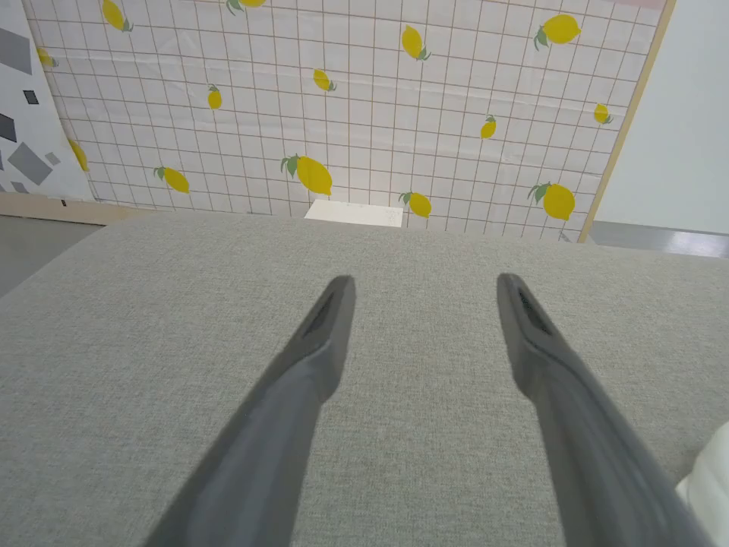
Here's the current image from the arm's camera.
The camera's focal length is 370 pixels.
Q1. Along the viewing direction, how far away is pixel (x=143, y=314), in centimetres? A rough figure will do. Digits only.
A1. 29

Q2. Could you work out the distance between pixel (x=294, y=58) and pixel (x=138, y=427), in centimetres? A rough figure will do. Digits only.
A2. 75

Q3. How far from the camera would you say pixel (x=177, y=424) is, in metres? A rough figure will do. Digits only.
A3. 0.21

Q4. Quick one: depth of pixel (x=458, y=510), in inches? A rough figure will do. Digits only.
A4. 7

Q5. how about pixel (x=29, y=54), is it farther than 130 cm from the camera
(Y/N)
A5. N

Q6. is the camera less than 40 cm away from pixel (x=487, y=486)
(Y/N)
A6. Y

